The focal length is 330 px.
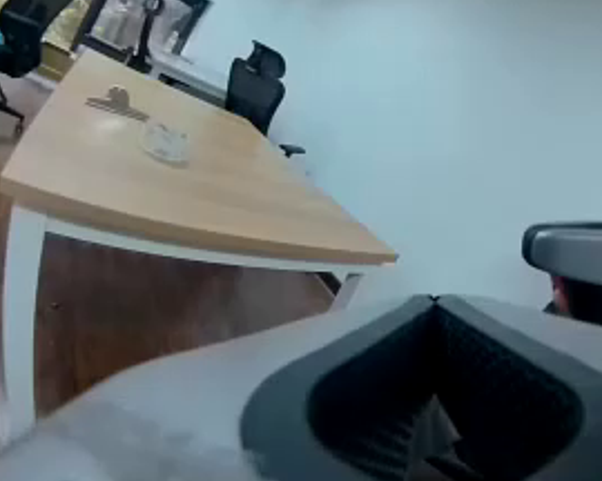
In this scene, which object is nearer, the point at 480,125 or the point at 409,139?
the point at 480,125

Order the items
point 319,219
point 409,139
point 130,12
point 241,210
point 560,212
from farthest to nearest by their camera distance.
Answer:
point 130,12, point 409,139, point 560,212, point 319,219, point 241,210

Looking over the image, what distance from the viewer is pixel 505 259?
4.313ft

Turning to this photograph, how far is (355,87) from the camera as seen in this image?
213.6 cm

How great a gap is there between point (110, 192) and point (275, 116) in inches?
100.75

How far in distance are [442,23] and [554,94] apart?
2.985 ft

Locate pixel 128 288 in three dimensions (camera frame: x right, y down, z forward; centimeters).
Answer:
(-71.7, 22.2, 149.1)

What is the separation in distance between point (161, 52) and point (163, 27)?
84.4 centimetres

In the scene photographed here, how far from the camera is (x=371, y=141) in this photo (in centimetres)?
197.7

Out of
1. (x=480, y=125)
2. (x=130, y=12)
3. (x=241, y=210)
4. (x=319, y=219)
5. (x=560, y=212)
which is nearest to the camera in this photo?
(x=241, y=210)

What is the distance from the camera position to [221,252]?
0.615 meters

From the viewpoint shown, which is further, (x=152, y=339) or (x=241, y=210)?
(x=152, y=339)

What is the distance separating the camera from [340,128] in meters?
2.206

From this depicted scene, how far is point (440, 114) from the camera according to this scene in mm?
1596

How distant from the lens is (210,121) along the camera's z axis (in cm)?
126.3

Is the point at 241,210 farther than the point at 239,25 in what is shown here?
No

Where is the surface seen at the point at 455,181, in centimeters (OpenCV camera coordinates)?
(74.0, -26.0, 151.2)

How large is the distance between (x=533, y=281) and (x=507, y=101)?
86.3 centimetres

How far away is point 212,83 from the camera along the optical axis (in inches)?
92.26

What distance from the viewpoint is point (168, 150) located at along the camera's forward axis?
71.8 cm

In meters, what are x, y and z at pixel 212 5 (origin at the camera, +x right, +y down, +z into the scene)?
(-1.000, -2.132, 2.818)

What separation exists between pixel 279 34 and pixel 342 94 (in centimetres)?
134.6

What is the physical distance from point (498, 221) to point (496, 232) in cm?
5.2
